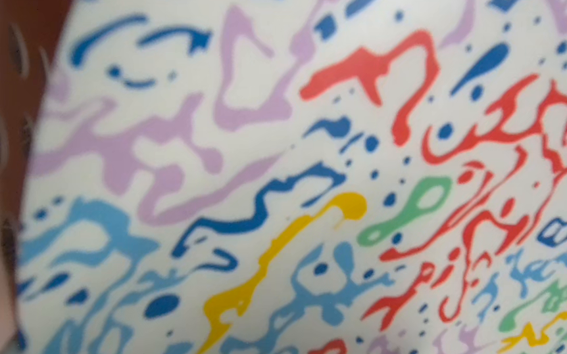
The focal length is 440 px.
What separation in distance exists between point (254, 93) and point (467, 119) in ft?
0.148

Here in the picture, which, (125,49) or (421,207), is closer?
(125,49)

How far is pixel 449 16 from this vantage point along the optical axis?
7.5 cm

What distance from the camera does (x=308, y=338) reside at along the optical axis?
9.8 centimetres

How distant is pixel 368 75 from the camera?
74 millimetres

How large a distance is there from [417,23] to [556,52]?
32 millimetres

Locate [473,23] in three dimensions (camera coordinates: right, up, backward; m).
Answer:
(0.032, 0.024, -0.077)

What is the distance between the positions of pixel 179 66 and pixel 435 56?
4.4 cm

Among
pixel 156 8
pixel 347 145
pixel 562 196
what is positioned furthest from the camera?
pixel 562 196

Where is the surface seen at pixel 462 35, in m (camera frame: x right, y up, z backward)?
(0.030, 0.023, -0.077)

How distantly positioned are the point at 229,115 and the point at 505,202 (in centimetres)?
6.7

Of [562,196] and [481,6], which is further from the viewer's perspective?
[562,196]

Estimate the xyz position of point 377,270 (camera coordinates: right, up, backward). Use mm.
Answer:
(20, -19, -97)

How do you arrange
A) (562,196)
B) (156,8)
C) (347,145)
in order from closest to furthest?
(156,8), (347,145), (562,196)

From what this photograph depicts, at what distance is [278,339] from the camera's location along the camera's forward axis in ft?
0.310

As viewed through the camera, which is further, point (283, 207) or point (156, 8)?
point (283, 207)

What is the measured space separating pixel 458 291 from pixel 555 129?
0.132 ft

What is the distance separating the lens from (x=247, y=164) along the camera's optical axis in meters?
0.072

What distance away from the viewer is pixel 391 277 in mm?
99

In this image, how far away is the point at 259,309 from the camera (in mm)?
89

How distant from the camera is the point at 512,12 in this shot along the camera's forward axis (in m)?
0.079

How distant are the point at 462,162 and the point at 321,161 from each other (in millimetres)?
32

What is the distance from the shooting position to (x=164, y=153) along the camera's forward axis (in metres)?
0.065
